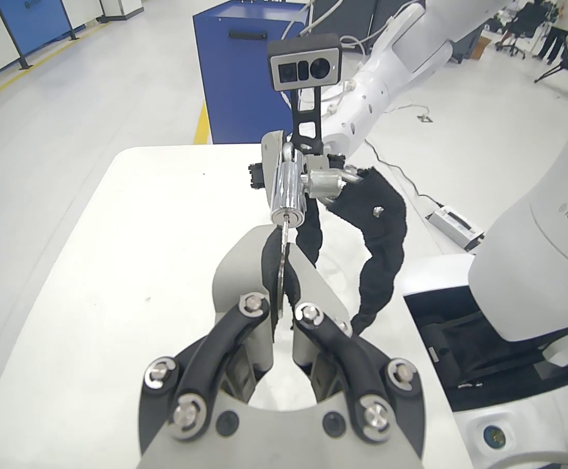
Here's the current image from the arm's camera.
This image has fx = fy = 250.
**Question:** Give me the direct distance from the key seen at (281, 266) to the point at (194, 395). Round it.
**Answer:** 7 centimetres

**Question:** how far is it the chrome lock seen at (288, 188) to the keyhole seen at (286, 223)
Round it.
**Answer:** 2 centimetres

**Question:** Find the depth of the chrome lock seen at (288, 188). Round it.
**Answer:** 14 centimetres

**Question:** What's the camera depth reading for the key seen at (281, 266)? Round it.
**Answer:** 12 centimetres

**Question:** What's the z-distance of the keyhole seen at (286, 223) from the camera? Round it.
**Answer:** 14 centimetres

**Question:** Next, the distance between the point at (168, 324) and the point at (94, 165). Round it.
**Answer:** 178 centimetres

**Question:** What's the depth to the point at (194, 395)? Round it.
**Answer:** 6 centimetres

